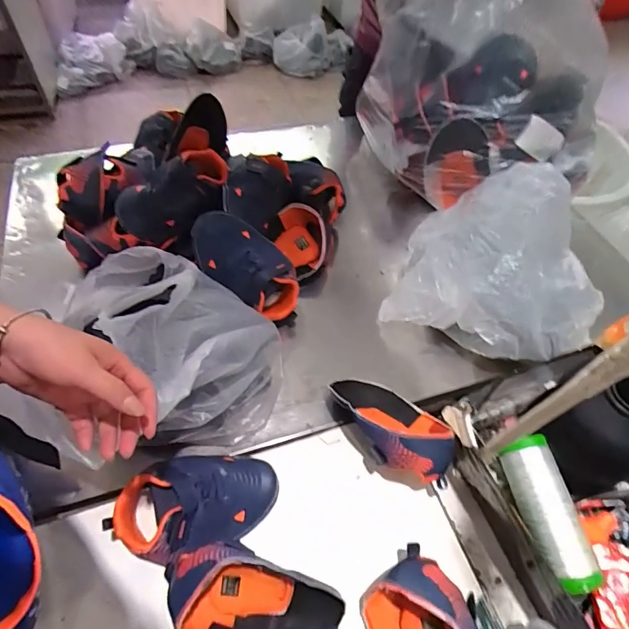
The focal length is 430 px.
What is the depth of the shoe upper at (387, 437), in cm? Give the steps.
Edge pixels: (328, 387), (453, 463)
Real size ≈ 19.6 cm
Apparent size = √((453 - 328)² + (463 - 387)²) = 146 px
Distance from the camera = focal length · real size / apparent size = 430 · 19.6 / 146 = 57.7 cm
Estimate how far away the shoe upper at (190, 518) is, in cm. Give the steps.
Edge pixels: (105, 529), (274, 470)
Real size ≈ 21.7 cm
Apparent size = √((274 - 105)² + (529 - 470)²) = 179 px
Distance from the camera = focal length · real size / apparent size = 430 · 21.7 / 179 = 52.1 cm
